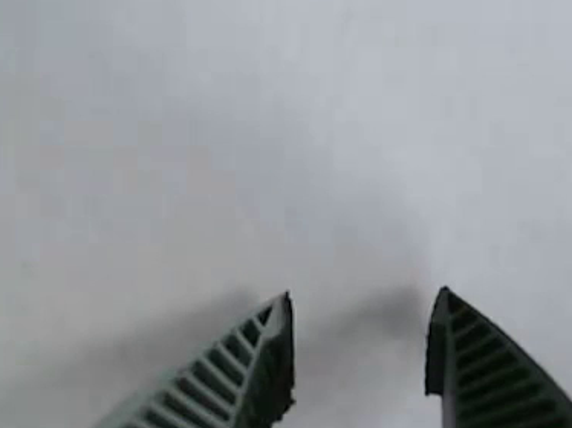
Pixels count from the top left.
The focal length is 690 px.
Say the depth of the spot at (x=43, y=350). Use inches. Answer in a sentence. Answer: From the viewpoint of this photo, the spot at (x=43, y=350) is 5.1 in away.
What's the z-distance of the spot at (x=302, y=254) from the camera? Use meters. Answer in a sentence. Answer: Seen from the camera, the spot at (x=302, y=254) lies at a depth of 0.131 m.
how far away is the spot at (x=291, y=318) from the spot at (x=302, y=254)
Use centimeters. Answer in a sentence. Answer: From the spot at (x=302, y=254) to the spot at (x=291, y=318) it is 1.6 cm.
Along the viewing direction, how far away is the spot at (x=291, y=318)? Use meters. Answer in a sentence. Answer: The spot at (x=291, y=318) lies at roughly 0.120 m from the camera.
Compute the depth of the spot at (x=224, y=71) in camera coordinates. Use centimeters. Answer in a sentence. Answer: Measured from the camera, the spot at (x=224, y=71) is 13.3 cm away.
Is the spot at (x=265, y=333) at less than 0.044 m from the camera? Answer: No
